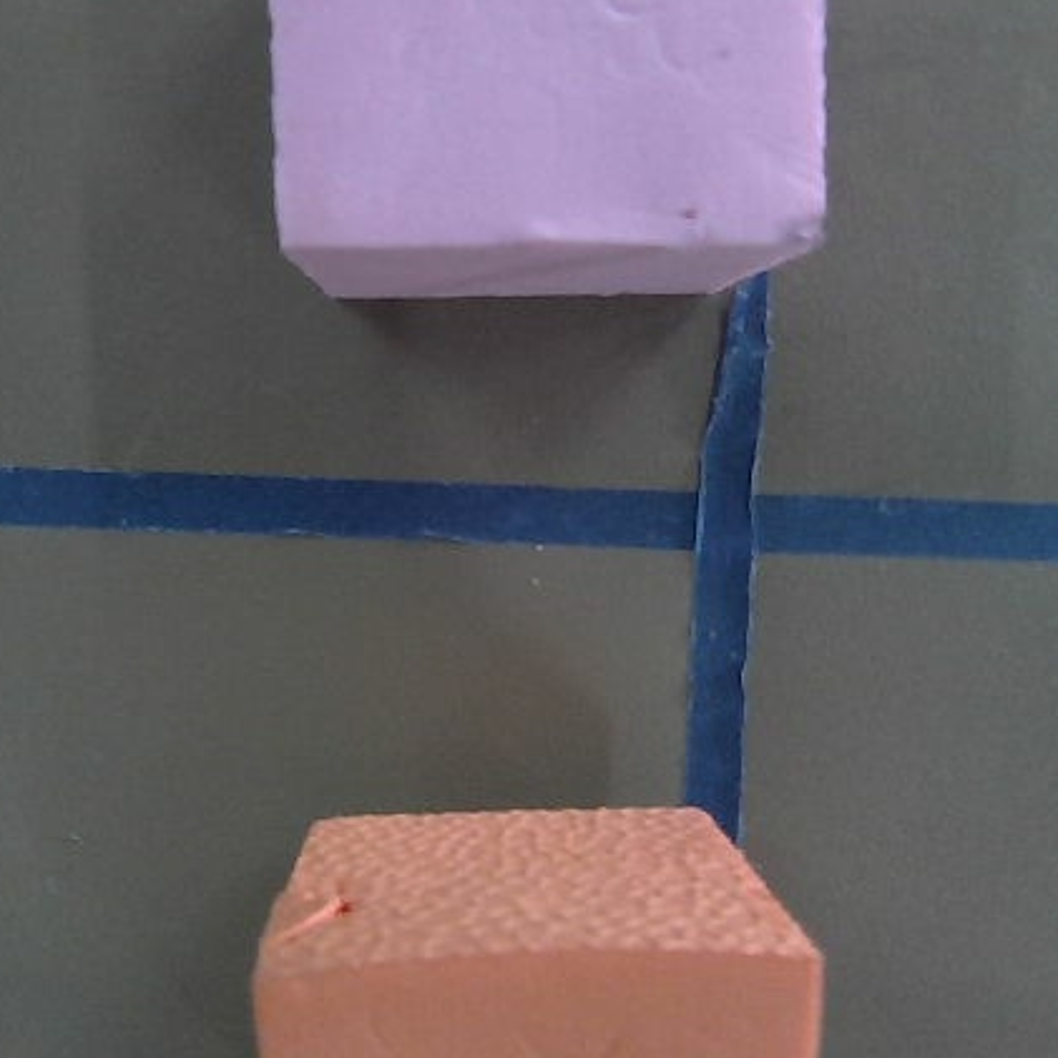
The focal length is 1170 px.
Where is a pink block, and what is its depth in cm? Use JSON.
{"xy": [546, 79], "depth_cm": 12.9}
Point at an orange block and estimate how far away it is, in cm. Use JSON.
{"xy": [534, 961], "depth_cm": 11.8}
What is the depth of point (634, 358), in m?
0.190
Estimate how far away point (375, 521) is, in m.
0.191
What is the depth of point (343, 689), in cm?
19.3
